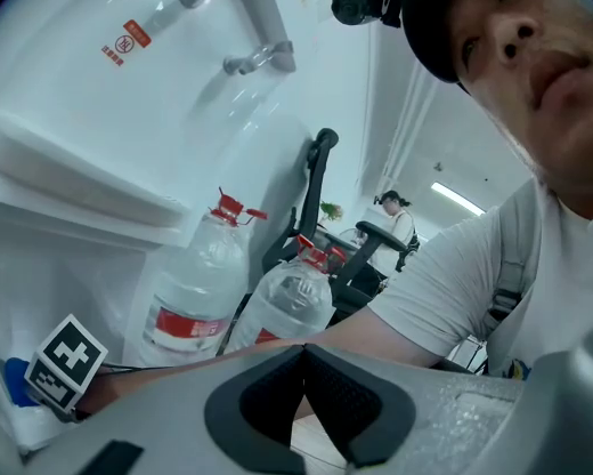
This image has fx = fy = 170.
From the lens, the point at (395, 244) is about 68 cm away.
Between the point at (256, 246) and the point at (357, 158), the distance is 207 cm.
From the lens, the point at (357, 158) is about 227 cm away.
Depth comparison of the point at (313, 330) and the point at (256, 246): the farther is the point at (256, 246).
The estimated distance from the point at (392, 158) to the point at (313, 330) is 330 cm.
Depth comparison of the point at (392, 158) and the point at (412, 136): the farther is the point at (392, 158).
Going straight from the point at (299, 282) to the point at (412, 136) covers 288 cm.
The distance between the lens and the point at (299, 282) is 47 cm.
